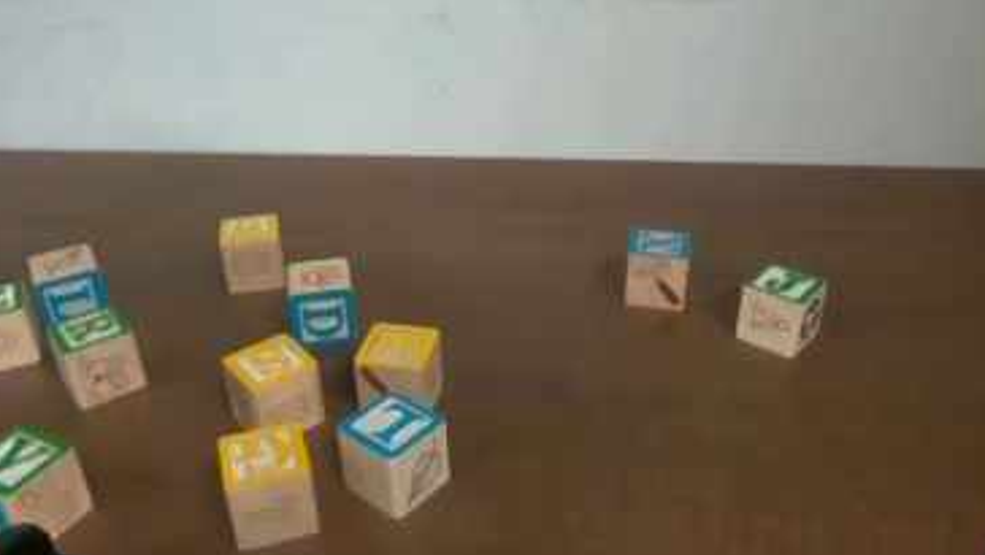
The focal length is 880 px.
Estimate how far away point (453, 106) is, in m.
0.616
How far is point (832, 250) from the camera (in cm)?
50.7
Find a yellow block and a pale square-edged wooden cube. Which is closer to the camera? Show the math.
Yellow block: pixel (266, 461), depth ≈ 31.6 cm
Pale square-edged wooden cube: pixel (271, 372), depth ≈ 36.1 cm
Comparison: 31.6 < 36.1
Closer: yellow block
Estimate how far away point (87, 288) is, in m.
0.440
